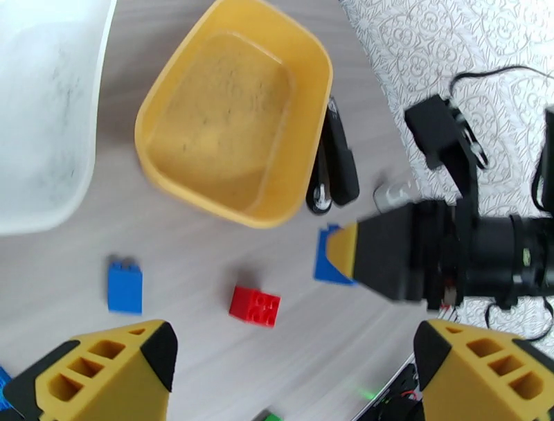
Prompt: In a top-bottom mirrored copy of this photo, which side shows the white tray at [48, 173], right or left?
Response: left

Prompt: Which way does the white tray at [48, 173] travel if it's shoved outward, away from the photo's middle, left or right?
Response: left

